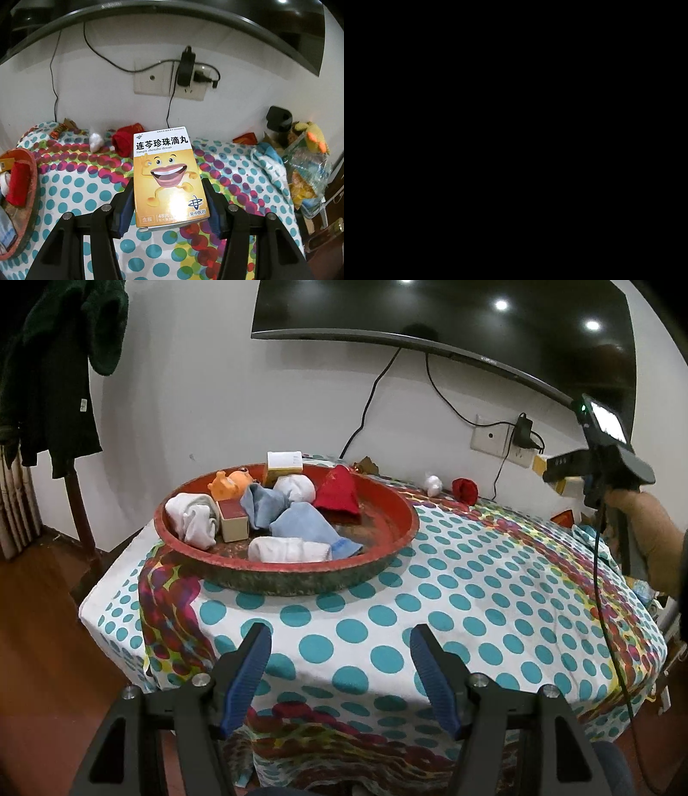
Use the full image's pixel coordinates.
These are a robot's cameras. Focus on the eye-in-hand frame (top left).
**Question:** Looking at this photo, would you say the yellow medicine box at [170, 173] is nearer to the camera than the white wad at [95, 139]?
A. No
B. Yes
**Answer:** B.

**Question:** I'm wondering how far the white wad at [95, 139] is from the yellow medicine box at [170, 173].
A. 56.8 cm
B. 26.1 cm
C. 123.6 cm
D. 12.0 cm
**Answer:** B.

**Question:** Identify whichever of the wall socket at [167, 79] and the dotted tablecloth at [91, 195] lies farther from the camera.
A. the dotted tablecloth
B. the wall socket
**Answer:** B.

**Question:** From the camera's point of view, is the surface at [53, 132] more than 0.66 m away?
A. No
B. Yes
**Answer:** A.

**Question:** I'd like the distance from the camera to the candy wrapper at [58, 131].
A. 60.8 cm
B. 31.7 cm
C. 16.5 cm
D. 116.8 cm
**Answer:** B.

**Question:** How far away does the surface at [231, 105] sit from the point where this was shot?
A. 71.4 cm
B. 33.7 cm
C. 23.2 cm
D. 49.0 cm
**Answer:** B.

